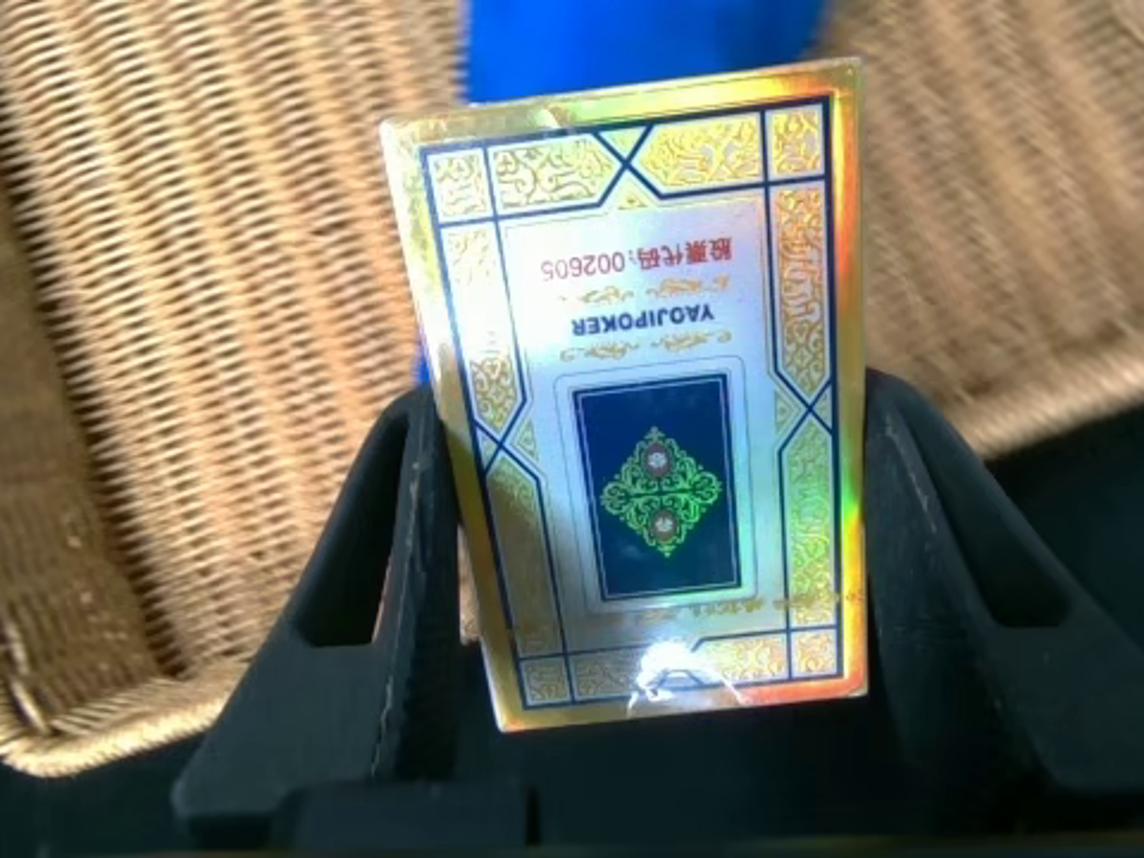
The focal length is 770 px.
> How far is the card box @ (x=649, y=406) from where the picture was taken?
It's 10.6 centimetres away.
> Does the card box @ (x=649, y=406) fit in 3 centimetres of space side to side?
nope
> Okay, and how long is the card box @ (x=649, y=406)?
My estimate is 9.1 centimetres.
